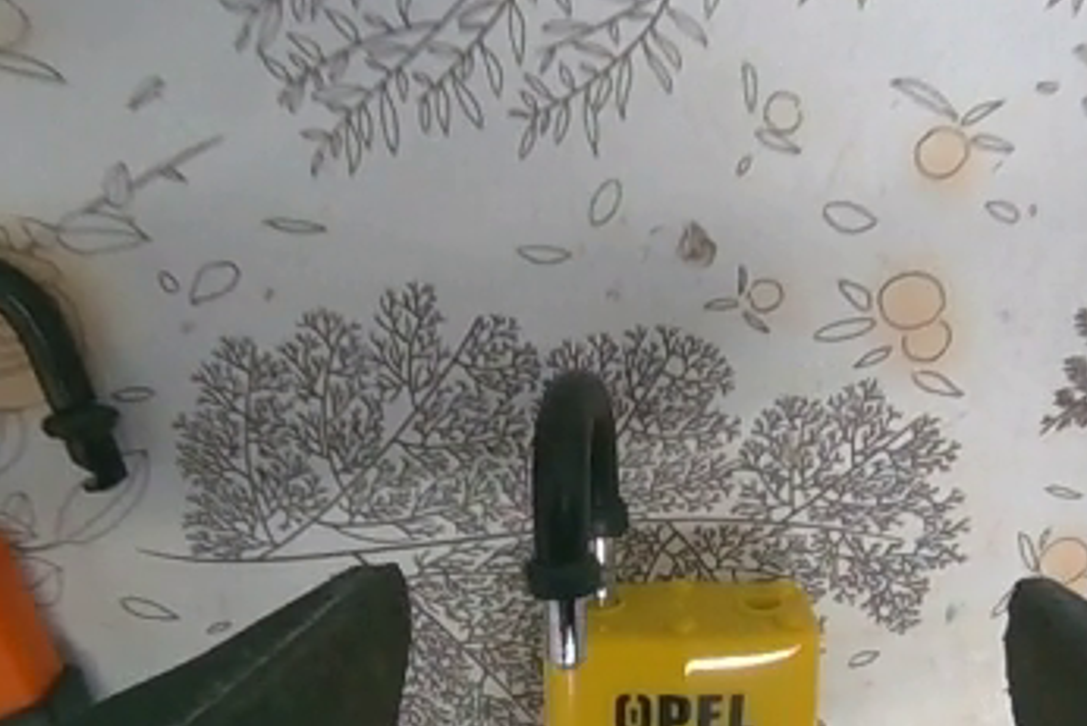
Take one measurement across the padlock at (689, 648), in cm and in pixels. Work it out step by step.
Physical size ≈ 4.3 cm
Edge pixels: (543, 653), (816, 645)
Apparent size = sqrt((816 - 543)^2 + (653 - 645)^2) = 273 px
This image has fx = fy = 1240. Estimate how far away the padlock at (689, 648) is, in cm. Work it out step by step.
Distance from the camera = focal length * physical size / apparent size = 1240 * 4.3 / 273 = 19.5 cm
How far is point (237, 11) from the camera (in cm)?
17.0
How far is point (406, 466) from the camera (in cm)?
19.9
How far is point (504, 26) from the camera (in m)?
0.177
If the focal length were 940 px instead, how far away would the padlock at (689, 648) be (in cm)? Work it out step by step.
Distance from the camera = focal length * physical size / apparent size = 940 * 4.3 / 273 = 14.8 cm
